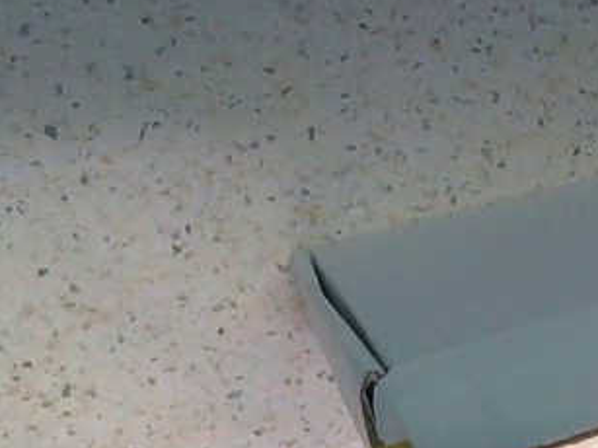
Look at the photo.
1. Give me the range from the camera to the spot at pixel (595, 308). Round it.
12cm
2. Is the camera closer to the spot at pixel (546, 94) than to the spot at pixel (556, 289)?
Nope
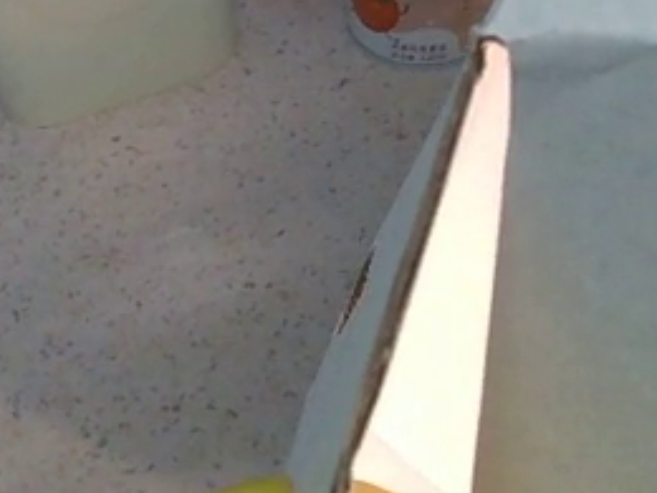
3. Give me the range from the camera to the spot at pixel (11, 327). Round it.
39cm
4. Is the camera closer to the spot at pixel (600, 178) than to the spot at pixel (84, 360)?
Yep
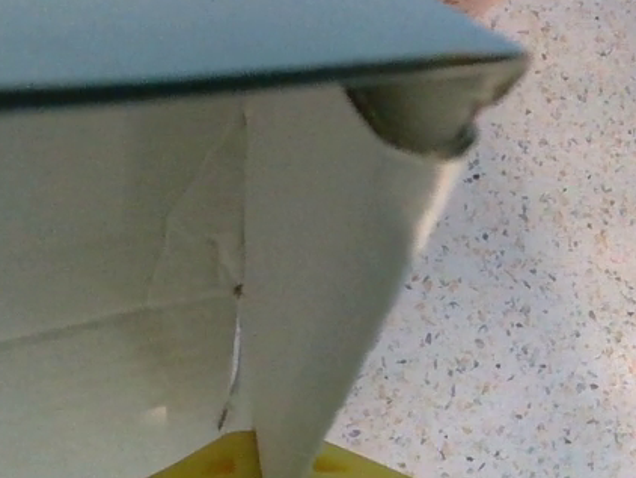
5. Give me the range from the camera to the spot at pixel (67, 302). Round it.
13cm
6. Is the camera closer to the spot at pixel (510, 270) than to the spot at pixel (33, 231)?
Nope
